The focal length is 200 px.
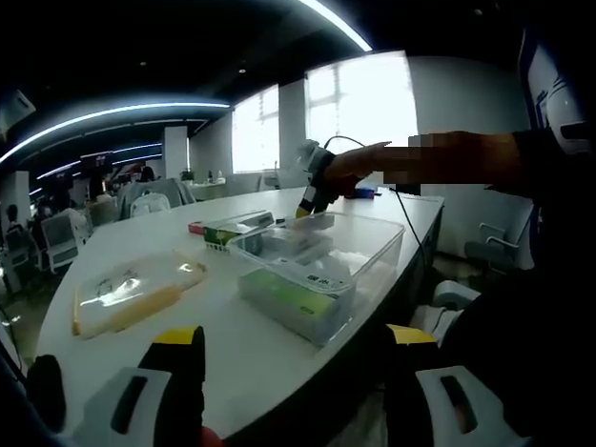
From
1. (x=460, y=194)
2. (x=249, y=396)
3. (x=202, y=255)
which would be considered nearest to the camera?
(x=249, y=396)

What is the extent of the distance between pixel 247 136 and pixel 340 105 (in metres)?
2.289

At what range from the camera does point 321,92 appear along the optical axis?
2630mm

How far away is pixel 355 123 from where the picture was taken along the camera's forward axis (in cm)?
243.7

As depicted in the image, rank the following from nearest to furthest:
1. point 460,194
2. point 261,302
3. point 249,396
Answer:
point 249,396 < point 261,302 < point 460,194

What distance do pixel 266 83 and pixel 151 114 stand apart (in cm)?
294.8

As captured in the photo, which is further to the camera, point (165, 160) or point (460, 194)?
point (165, 160)

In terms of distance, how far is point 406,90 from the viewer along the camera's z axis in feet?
5.908

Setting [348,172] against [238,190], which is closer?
[348,172]

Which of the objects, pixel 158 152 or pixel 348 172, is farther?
pixel 158 152

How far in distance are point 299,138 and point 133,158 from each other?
5.016 meters

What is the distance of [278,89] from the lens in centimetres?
306.2

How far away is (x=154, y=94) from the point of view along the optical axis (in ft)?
8.567

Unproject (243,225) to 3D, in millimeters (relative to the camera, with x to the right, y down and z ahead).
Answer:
(-107, 3, 389)

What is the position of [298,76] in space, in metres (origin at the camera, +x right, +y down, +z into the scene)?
(0.013, -2.459, 2.722)

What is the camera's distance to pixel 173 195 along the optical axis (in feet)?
3.887

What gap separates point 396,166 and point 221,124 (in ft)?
17.467

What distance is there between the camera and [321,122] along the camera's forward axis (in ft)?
9.123

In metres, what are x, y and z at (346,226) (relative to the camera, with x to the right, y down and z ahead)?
(0.091, 0.005, 0.373)

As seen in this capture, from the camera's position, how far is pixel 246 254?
21.0 centimetres

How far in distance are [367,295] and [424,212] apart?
2.373ft

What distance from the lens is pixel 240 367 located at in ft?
0.450

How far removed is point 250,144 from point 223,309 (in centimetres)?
430.6
